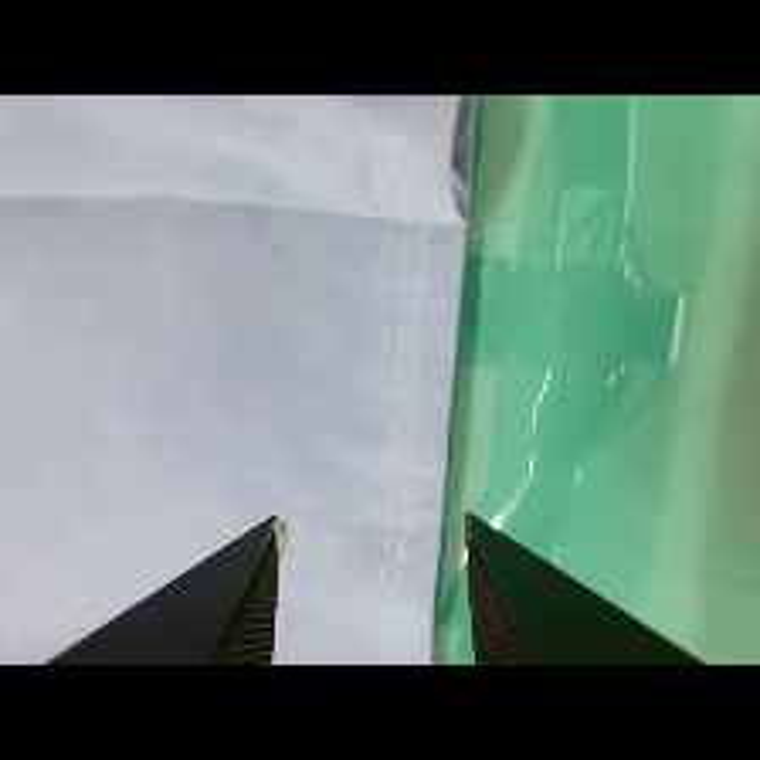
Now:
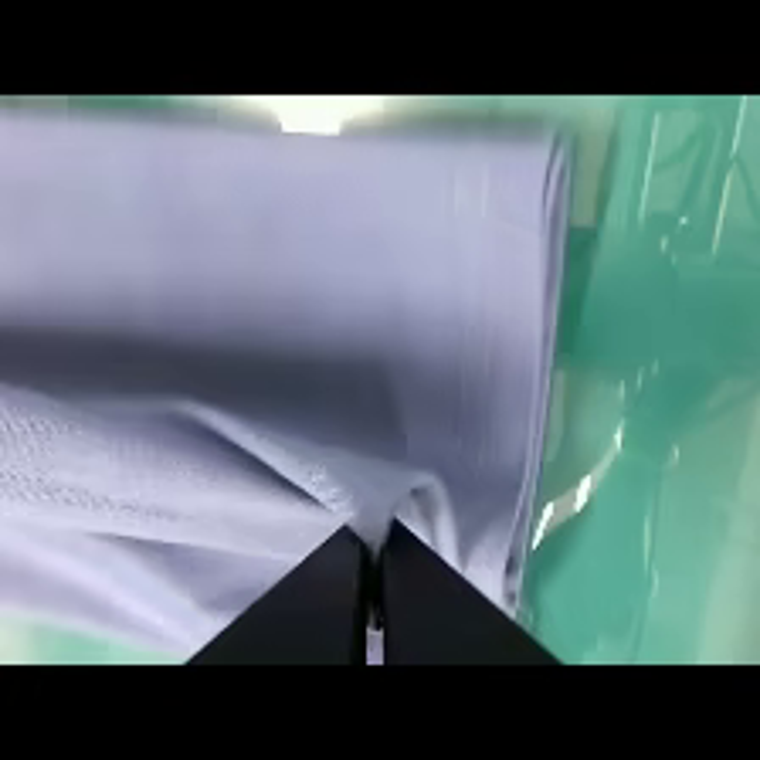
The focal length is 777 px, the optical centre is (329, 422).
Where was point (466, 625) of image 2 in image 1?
on the gripper
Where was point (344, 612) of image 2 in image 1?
on the gripper
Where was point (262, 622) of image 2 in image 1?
on the gripper
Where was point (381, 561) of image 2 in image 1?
on the gripper
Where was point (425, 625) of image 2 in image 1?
on the gripper
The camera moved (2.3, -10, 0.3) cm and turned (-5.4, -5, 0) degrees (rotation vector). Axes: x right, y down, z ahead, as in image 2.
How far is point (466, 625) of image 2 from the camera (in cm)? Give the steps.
Same point in image 1: it moves with the camera, so can't triangulate
Depth by eye ≈ 11.3 cm
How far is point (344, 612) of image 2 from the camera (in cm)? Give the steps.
Same point in image 1: it moves with the camera, so can't triangulate
Depth by eye ≈ 12.0 cm
